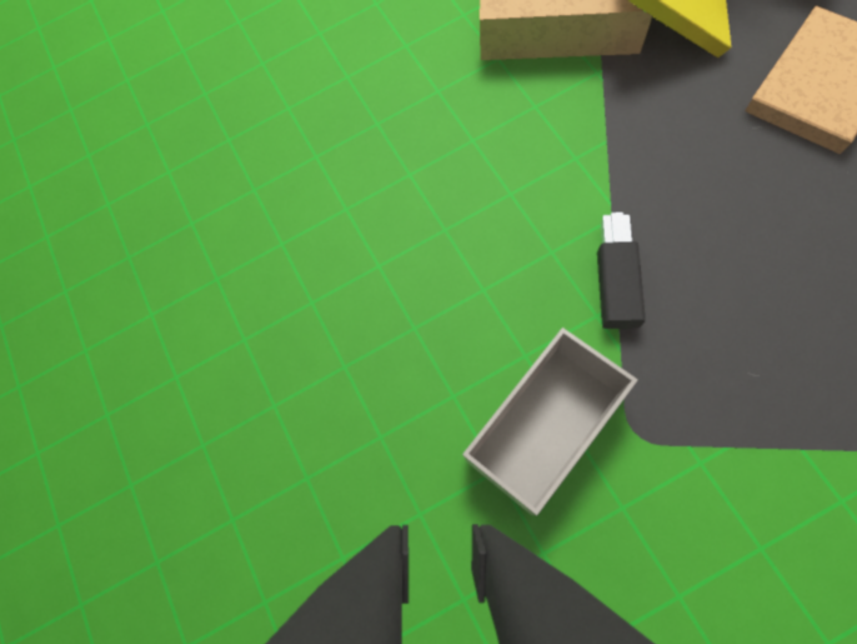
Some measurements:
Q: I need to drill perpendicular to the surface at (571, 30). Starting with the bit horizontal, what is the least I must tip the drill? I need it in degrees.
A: 0
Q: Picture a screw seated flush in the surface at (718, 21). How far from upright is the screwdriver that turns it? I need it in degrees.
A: 35
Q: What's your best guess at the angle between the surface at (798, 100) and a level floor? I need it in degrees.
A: 0
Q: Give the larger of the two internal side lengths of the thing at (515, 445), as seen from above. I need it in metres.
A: 0.063
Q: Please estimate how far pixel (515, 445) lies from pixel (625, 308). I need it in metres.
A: 0.077
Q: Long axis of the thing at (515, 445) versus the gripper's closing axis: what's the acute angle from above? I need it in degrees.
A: 50
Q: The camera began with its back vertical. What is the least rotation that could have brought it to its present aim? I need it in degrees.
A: 70
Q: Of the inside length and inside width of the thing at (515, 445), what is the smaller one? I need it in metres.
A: 0.032
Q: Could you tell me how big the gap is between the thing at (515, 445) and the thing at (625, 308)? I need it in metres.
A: 0.019
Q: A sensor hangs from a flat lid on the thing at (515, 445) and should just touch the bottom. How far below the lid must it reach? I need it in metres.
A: 0.026
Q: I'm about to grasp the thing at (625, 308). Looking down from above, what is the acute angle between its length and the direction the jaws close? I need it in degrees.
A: 88
